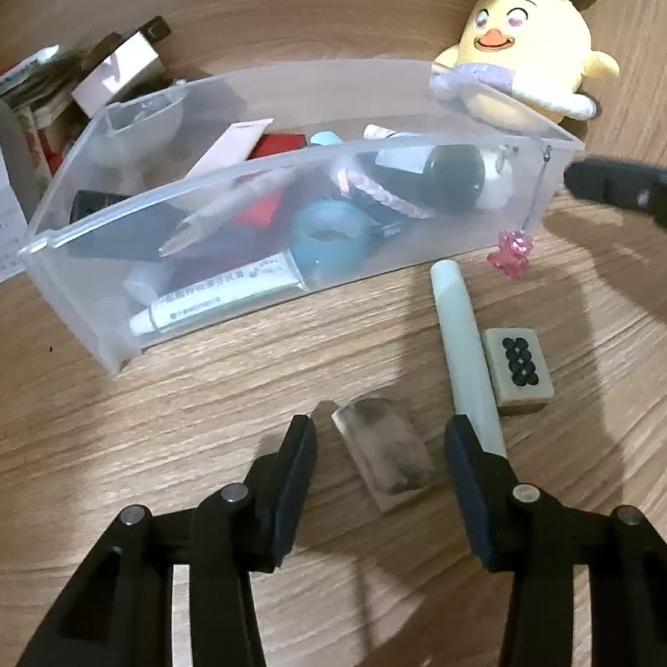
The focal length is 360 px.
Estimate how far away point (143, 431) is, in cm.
12.0
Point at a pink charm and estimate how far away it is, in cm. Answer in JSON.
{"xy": [510, 250], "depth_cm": 18.4}
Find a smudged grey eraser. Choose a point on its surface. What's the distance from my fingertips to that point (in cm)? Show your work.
Where the fingertips would meet: at (381, 431), depth ≈ 13.1 cm
Smudged grey eraser: at (382, 454), depth ≈ 11.7 cm
Forward = object depth - fingertip depth = 11.7 - 13.1 = -1.4 cm
Right of the fingertips ≈ 0.0 cm
Down from the fingertips ≈ 0.5 cm
Distance = √(forward² + right² + down²) = √((-1.4)² + 0.0² + 0.5²) = 1.5 cm
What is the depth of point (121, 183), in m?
0.172
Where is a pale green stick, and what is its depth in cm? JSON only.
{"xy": [464, 343], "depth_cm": 14.1}
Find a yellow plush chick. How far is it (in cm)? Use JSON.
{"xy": [522, 46], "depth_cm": 23.2}
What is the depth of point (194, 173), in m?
0.171
